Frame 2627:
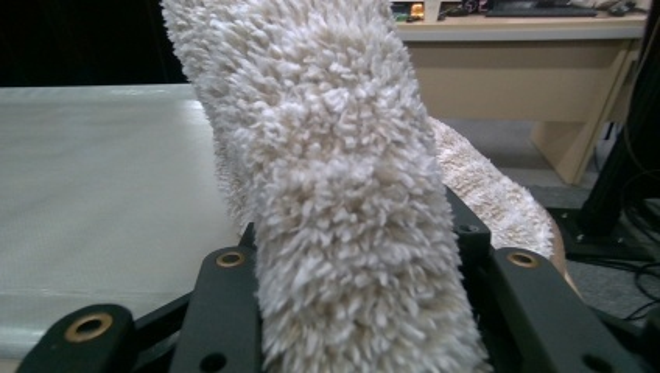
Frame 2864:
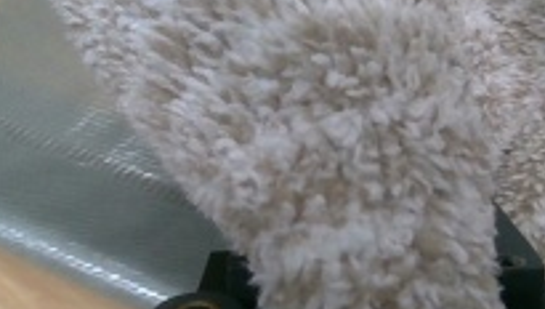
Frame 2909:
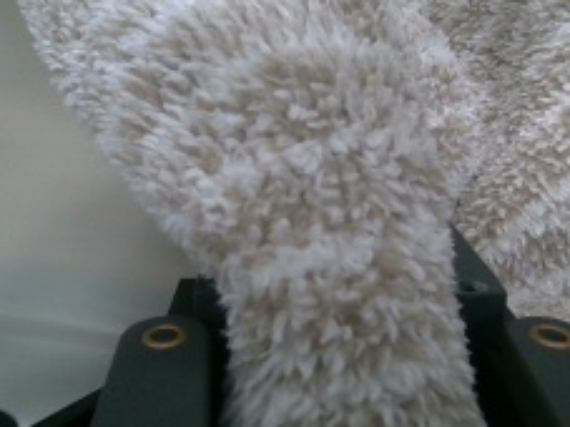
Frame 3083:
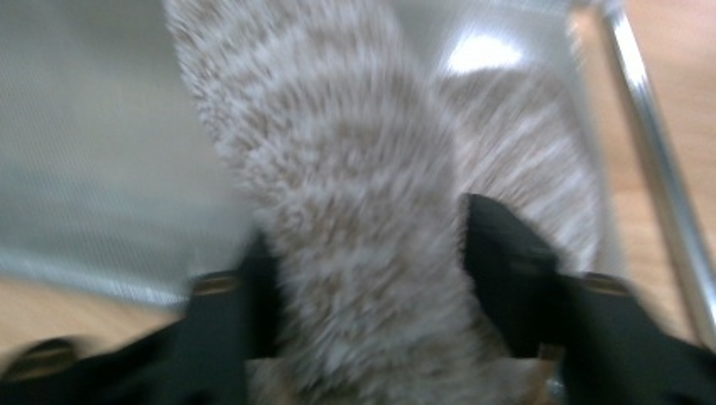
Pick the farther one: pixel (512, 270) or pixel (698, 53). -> pixel (698, 53)
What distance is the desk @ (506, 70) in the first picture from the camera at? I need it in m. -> 1.44
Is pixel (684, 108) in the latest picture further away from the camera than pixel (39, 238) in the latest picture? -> Yep
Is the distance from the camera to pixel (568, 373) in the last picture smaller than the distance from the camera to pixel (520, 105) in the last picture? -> Yep
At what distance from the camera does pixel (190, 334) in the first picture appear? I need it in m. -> 0.05
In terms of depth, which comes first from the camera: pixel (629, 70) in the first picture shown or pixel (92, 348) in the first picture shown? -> pixel (92, 348) in the first picture shown
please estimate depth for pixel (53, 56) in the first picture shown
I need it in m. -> 1.26
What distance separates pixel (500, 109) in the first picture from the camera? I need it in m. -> 1.53
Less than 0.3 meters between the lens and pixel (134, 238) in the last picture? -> Yep
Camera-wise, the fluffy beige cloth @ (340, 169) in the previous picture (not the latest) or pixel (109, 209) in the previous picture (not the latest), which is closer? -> fluffy beige cloth @ (340, 169) in the previous picture (not the latest)
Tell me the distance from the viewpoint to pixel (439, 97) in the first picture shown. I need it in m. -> 1.54
